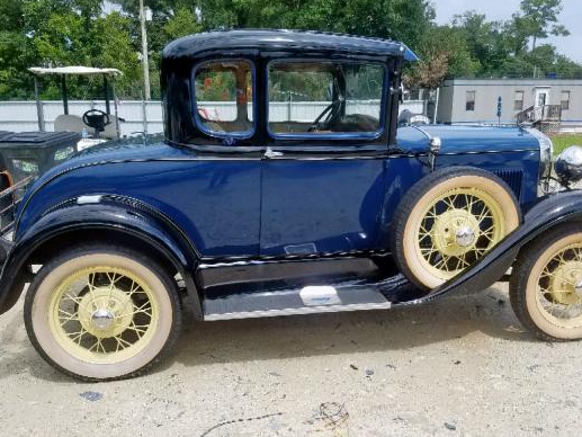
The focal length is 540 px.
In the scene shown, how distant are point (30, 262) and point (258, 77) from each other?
179 cm

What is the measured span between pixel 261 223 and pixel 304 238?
0.32m

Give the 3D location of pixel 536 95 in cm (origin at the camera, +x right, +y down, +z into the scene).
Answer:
(1495, -750, 3264)

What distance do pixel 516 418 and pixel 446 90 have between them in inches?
1255

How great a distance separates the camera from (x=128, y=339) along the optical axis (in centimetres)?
366

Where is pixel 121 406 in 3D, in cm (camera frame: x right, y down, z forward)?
(-98, 108, 311)

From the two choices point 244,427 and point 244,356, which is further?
point 244,356

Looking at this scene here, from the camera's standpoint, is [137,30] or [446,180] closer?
[446,180]

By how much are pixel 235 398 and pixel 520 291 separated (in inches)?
79.4

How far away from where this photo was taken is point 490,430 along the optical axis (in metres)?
2.80

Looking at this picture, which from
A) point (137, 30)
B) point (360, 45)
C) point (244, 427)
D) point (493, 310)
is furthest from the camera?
point (137, 30)

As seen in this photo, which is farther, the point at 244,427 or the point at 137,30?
the point at 137,30

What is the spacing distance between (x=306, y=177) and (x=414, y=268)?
926 millimetres

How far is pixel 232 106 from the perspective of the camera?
355cm

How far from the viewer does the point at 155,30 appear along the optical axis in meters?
38.3

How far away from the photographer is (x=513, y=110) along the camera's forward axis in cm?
3259

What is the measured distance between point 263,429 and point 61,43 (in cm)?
2651

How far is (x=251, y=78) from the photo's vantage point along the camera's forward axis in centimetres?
339

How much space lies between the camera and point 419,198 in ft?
11.1

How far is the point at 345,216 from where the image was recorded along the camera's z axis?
362cm

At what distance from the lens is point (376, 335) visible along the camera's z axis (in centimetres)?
396

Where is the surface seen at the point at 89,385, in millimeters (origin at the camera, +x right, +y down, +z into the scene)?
(-1243, 1032, 3332)

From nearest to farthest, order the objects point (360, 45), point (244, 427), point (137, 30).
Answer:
point (244, 427) → point (360, 45) → point (137, 30)
